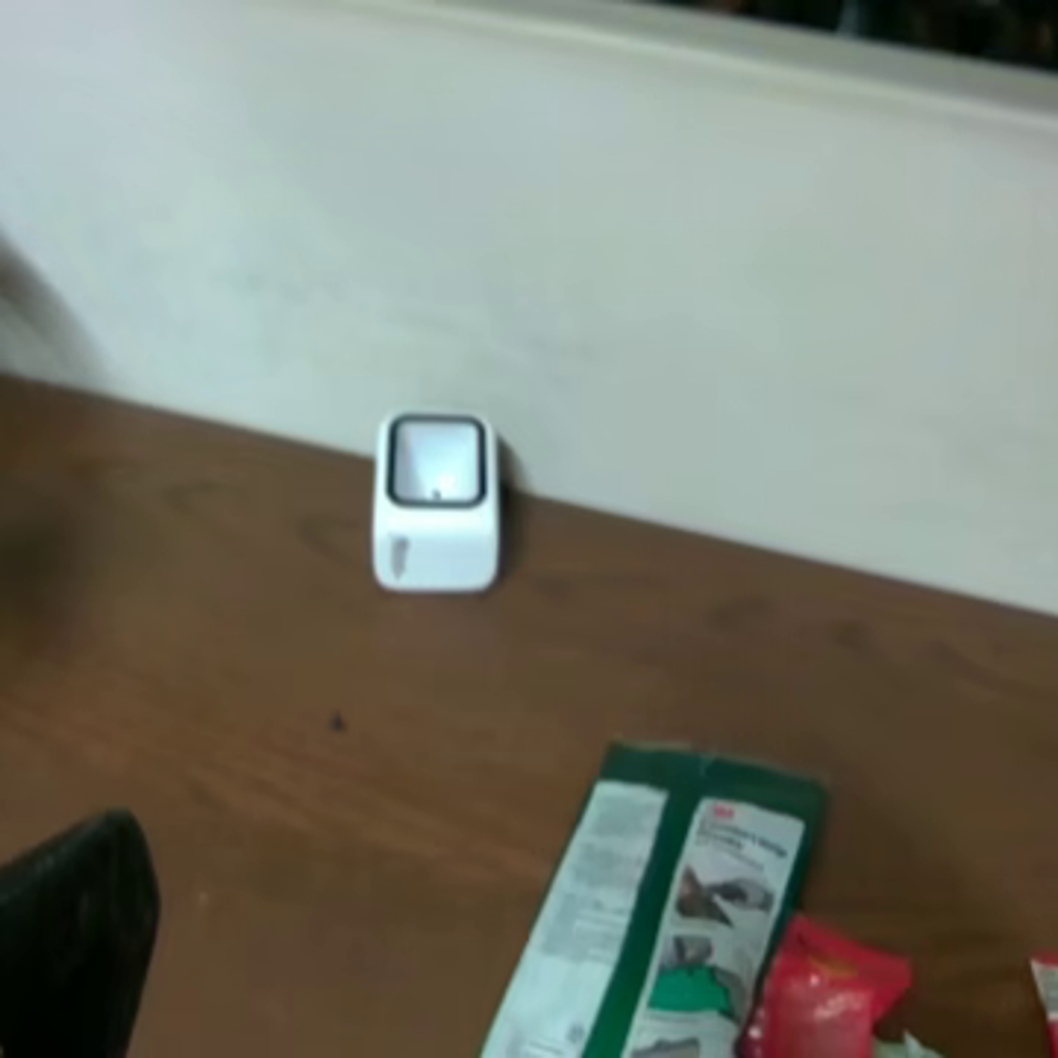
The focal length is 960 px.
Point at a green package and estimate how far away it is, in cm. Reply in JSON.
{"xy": [668, 900], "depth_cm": 50.1}
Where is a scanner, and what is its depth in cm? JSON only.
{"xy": [436, 504], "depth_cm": 68.6}
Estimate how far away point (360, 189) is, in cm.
68.6
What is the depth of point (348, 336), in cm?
76.5
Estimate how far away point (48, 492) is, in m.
0.739
